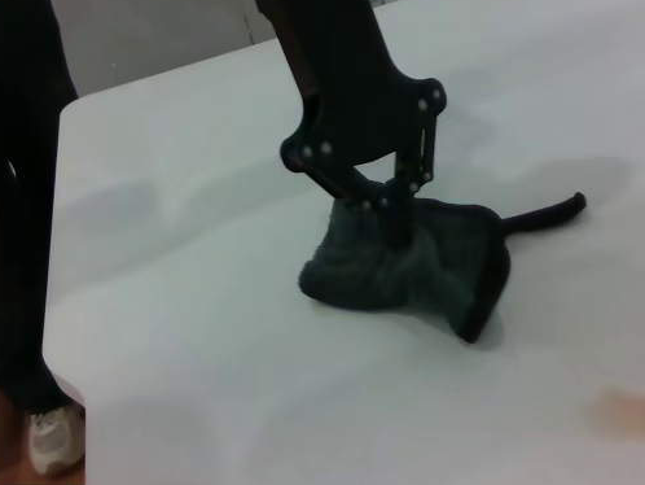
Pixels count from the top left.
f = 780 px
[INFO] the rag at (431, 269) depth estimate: 15 in.
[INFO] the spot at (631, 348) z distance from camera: 13 in.
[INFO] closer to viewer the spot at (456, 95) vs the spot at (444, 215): The spot at (444, 215).
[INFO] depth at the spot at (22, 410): 56 in.
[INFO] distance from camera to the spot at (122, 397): 15 in.
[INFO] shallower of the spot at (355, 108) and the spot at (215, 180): The spot at (355, 108).
